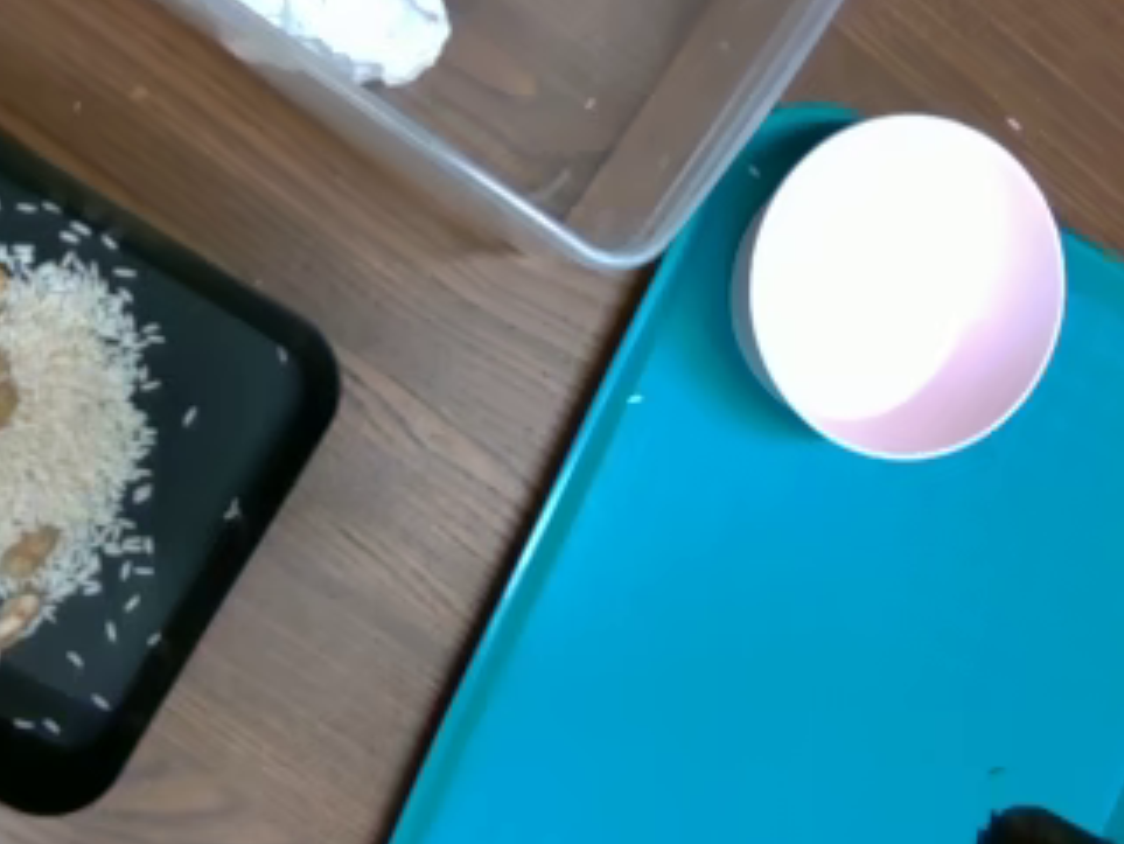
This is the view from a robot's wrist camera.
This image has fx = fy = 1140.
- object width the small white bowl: 115 mm
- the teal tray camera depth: 455 mm
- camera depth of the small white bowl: 432 mm
